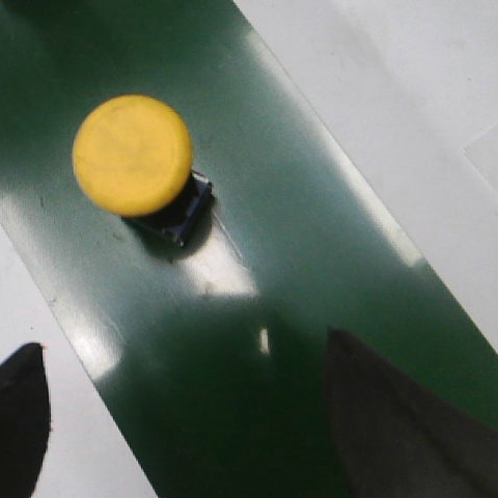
Can you estimate how wide the yellow button at (132, 145) actually is? Tell me briefly. About 38 mm, judging by the image.
Need depth of the yellow button at (132, 145) from the camera. Tell me briefly. That's 156 mm.
